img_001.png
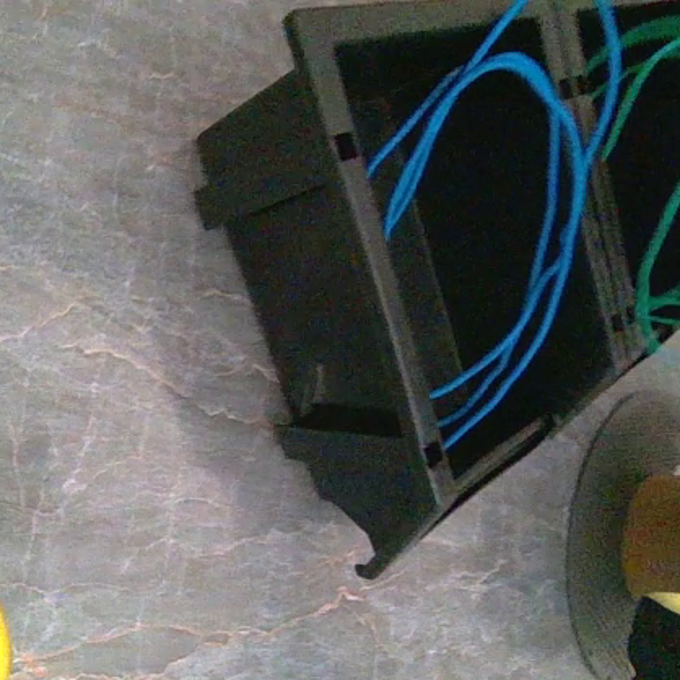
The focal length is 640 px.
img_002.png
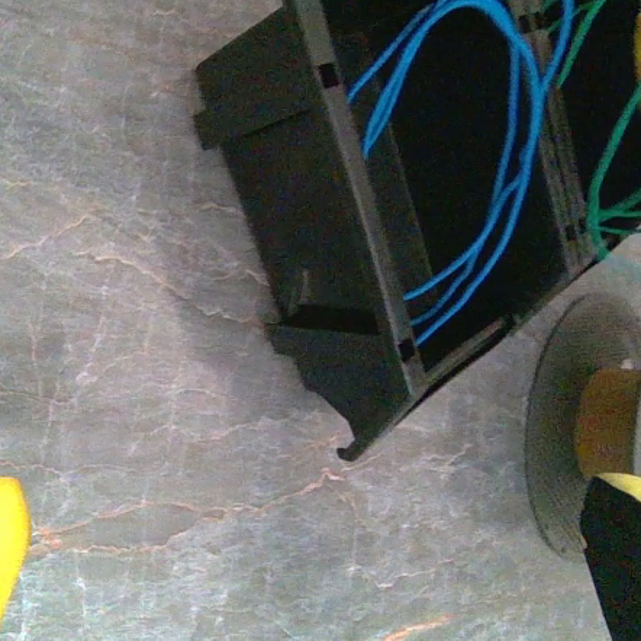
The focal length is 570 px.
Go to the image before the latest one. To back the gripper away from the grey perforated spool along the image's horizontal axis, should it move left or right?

left

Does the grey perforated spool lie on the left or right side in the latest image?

right

